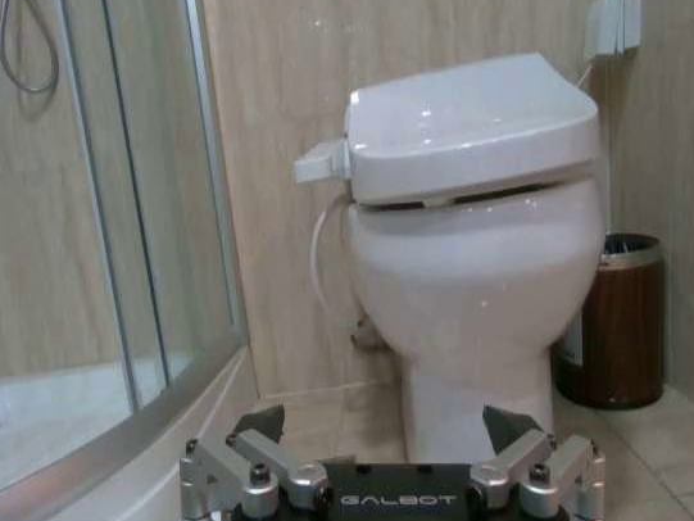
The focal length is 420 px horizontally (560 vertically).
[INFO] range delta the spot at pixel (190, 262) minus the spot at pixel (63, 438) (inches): 9
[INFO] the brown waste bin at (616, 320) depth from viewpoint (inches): 35
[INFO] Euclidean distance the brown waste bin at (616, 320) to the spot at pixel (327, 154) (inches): 27
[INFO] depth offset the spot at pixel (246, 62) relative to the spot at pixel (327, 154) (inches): 18
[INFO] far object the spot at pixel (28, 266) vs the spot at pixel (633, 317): spot at pixel (28, 266)
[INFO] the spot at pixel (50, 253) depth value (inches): 51
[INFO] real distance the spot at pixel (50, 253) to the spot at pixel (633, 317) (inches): 62
